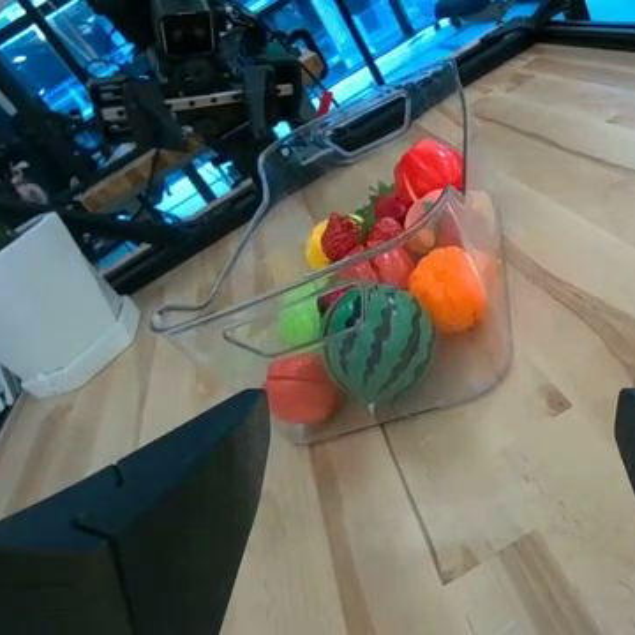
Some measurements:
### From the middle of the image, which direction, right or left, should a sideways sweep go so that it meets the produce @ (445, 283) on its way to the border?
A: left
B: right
B

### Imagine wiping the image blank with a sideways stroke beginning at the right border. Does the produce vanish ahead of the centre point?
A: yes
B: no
A

